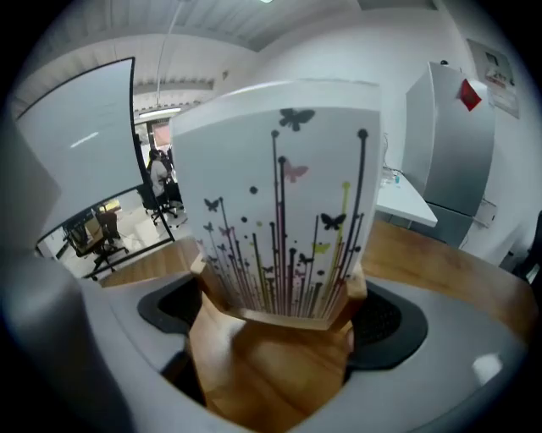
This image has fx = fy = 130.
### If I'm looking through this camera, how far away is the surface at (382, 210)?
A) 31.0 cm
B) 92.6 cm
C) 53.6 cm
A) 31.0 cm

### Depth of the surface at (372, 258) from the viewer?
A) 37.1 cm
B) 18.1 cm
B) 18.1 cm

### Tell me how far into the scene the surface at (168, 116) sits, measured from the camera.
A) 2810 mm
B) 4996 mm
A) 2810 mm

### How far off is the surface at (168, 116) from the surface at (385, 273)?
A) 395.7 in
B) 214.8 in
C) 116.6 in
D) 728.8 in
B) 214.8 in

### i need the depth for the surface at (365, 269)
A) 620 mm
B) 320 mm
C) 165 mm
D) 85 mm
C) 165 mm

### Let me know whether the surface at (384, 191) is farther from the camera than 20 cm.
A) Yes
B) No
A) Yes

